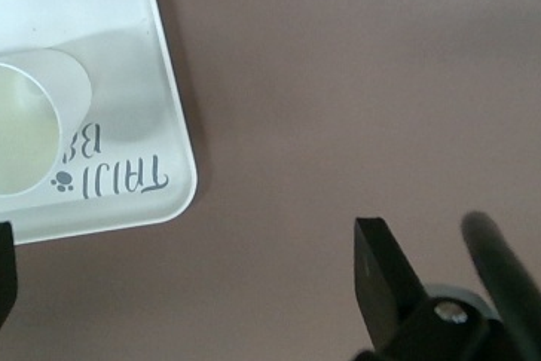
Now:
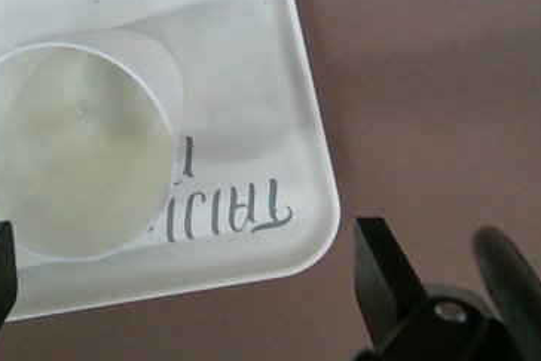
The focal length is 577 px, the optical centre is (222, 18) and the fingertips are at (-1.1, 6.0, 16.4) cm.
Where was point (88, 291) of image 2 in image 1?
[29, 231]
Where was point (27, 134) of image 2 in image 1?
out of view
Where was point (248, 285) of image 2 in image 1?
[138, 228]
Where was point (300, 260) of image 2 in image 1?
[172, 212]
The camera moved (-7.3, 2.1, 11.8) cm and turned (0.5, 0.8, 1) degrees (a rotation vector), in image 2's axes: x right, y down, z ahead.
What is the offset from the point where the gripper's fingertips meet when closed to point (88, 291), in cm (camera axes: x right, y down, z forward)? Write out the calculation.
Match in image 1: (29, 231)
Lens distortion: small
Corrected for the turn = (29, 231) rotated by (-0.5, -0.8, -1) degrees = (23, 241)
Shift in x = 23 - 88 = -65 px
Pixels from centre = 23 - 222 = -199 px
Depth = (focal length * move right - pixels from centre * move ahead) / shift = (577 * (-7.3) - (-199) * 11.8) / (-65) = (-4212.1 - (-2348.2)) / (-65) = -1863.9 / (-65) = 28.7 cm
Right of the camera ~ -6.7 cm
Down from the camera ~ 13.7 cm
Offset = (right, down, depth) - fingertips = (-6.7, 13.7, 28.7) - (-1.1, 6.0, 16.4) = (-5.6, 7.7, 12.3) cm
Between the fingers? no
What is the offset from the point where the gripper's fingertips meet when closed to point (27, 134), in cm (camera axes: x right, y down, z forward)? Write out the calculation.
Match in image 1: out of view, so can't triangulate
Depth ~ 23.8 cm
Right of the camera = (x - centre x) * depth / focal length = (27 - 222) * 23.8 / 577 = -8.0 cm
Down from the camera = (y - centre y) * depth / focal length = (134 - 18) * 23.8 / 577 = 4.8 cm
Offset = (right, down, depth) - fingertips = (-8.0, 4.8, 23.8) - (-1.1, 6.0, 16.4) = (-6.9, -1.2, 7.4) cm
Between the fingers? no
